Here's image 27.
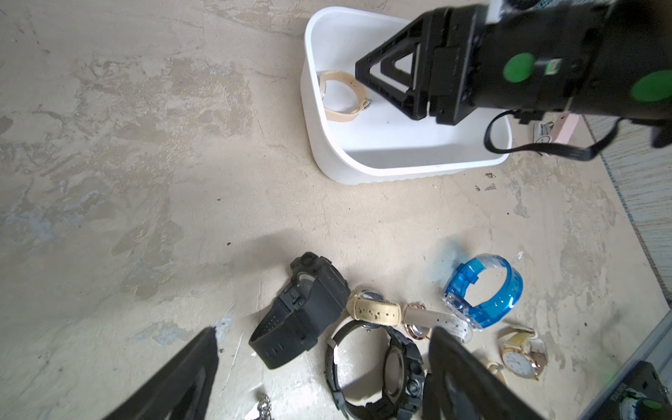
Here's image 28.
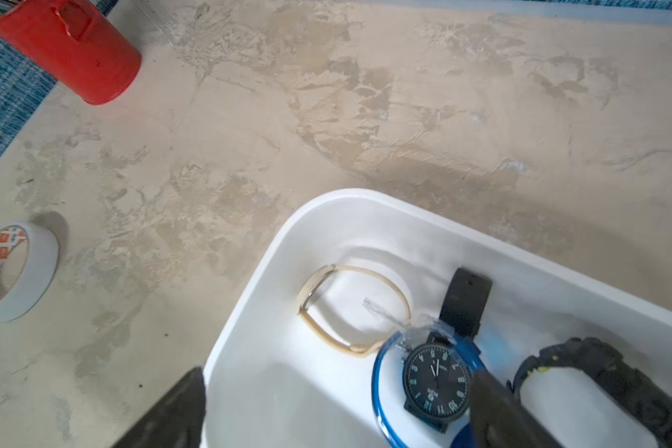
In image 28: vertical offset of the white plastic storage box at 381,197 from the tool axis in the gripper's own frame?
up: 0.009 m
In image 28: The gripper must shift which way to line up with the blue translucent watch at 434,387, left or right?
right
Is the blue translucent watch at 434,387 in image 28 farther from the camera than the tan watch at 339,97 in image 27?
no
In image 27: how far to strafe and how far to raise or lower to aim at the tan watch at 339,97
right: 0.018 m, up: 0.068 m
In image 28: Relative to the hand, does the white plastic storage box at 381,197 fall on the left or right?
right
